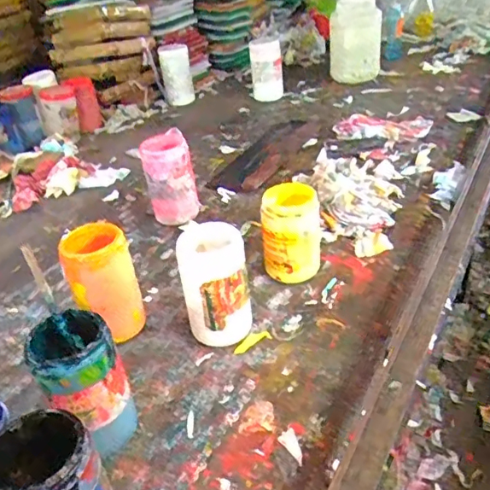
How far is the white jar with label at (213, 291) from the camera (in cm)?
76.7
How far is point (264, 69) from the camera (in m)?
1.61
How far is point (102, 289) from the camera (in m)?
0.74
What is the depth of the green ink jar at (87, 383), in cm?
61.8
